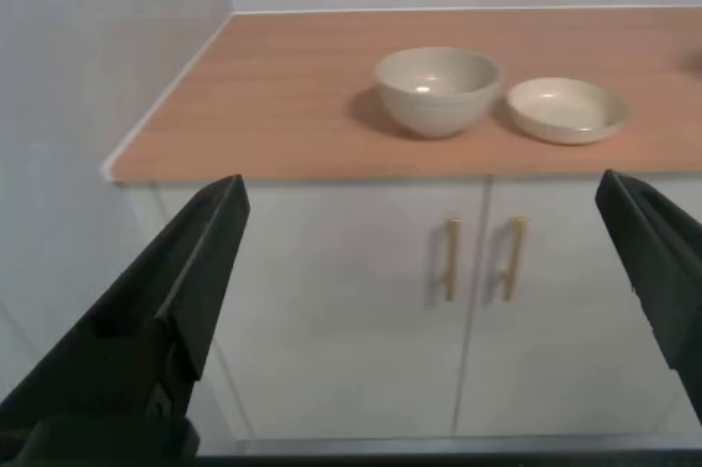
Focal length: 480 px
Question: Would the bowl located at x=438, y=81 be too wide to fit between fingers spread 30 cm apart? True or false?
Answer: false

Question: Down or up: in the picture, where is the bowl located at x=438, y=81 compared with the gold handle located at x=519, y=223?
Answer: up

